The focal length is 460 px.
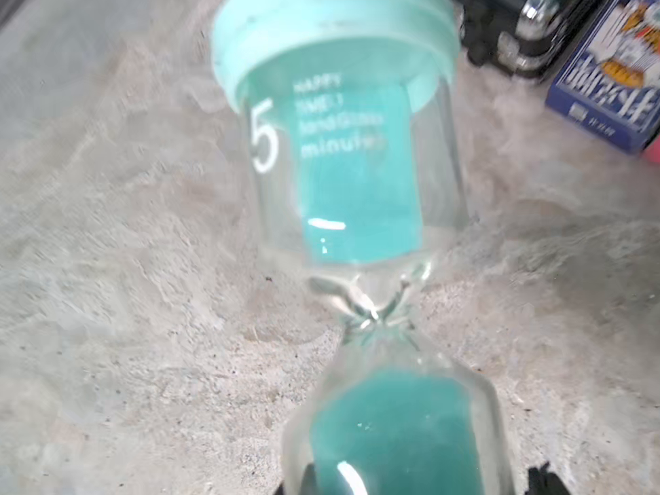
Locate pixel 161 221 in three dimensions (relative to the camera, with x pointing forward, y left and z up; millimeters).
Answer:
(306, 99, 16)

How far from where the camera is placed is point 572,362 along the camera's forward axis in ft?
0.708

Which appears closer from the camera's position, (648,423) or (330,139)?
(330,139)

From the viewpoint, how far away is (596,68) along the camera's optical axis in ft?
0.744

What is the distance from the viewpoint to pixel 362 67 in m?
0.078

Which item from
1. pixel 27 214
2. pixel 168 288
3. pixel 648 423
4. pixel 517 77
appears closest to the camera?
pixel 648 423

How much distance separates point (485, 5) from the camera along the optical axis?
226 millimetres

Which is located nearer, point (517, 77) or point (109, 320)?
point (517, 77)

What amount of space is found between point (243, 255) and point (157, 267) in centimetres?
5.4

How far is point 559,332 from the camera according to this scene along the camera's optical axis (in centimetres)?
22.1

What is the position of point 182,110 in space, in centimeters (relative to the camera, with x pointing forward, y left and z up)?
(32.3, 9.3, 8.4)

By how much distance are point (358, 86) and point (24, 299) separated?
1.014ft

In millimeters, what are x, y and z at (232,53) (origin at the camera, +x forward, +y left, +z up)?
(87, 17, 33)

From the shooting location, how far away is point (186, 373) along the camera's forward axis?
0.276m

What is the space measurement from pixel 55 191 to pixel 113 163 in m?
0.041

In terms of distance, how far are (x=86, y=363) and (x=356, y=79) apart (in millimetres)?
274

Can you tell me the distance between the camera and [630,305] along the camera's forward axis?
0.699 feet

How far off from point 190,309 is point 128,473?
85 mm

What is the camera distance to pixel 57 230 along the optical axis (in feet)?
1.067

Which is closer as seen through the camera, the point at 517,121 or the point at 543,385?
the point at 543,385

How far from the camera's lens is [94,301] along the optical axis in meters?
0.305

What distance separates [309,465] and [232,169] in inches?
9.61

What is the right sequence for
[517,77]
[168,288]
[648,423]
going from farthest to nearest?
[168,288], [517,77], [648,423]
